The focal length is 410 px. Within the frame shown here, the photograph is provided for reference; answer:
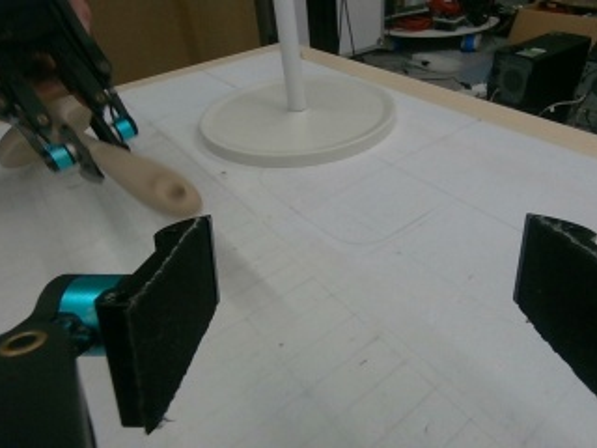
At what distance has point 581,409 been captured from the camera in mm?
171

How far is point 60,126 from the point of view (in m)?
0.273

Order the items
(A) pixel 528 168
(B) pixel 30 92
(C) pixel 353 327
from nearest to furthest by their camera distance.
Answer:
(C) pixel 353 327, (B) pixel 30 92, (A) pixel 528 168

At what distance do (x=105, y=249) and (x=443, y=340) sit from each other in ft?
0.772

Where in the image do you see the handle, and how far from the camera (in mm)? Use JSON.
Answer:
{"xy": [153, 183], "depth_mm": 226}

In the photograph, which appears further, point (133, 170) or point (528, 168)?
point (528, 168)

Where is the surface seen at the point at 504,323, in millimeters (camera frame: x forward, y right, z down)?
(211, 111, 54)

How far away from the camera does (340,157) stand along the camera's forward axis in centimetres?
36.4

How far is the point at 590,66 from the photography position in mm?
1361

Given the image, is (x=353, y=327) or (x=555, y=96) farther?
(x=555, y=96)

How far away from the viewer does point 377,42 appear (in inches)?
102.07

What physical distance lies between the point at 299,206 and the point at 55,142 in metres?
0.167

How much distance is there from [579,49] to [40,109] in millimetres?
1789

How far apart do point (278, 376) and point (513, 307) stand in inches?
5.27

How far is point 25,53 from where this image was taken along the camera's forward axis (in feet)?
0.872

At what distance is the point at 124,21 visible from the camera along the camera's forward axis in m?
1.670

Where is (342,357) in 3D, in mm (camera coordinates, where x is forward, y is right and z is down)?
(207, 23, 68)

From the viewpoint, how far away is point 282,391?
0.644 feet
